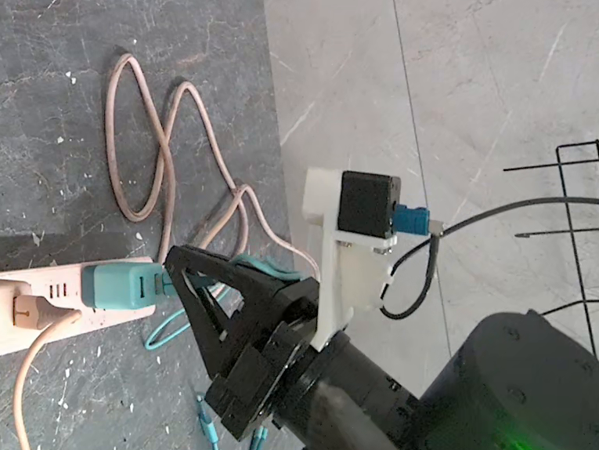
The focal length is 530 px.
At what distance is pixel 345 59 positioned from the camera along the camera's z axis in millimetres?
848

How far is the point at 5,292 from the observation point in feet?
0.77

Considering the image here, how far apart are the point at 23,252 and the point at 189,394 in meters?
0.25

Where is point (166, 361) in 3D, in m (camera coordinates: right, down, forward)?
(-0.122, 0.116, 0.491)

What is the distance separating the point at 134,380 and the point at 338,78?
564 millimetres

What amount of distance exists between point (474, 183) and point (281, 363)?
58.0 centimetres

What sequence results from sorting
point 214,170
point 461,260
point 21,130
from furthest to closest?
point 461,260 > point 214,170 > point 21,130

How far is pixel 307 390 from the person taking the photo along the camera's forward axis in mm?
310

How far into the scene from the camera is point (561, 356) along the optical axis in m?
0.27

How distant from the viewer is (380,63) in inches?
32.81

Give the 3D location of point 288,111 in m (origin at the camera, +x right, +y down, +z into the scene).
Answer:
(-0.019, -0.174, 0.880)

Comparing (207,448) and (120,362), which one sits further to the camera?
(207,448)

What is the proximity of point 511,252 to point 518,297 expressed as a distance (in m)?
0.05

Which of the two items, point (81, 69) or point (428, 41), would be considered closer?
point (81, 69)

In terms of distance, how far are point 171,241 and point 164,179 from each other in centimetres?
5.7

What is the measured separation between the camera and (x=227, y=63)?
675 mm

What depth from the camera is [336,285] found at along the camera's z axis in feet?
1.03

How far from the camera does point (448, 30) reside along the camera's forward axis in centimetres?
80.4

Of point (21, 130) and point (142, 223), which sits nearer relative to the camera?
point (21, 130)

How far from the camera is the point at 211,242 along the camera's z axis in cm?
59.0

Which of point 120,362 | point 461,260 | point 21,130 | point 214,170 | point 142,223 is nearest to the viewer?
point 21,130

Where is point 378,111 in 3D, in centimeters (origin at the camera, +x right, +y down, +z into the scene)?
(10.9, -16.1, 84.2)

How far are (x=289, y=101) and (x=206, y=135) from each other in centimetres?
30.8
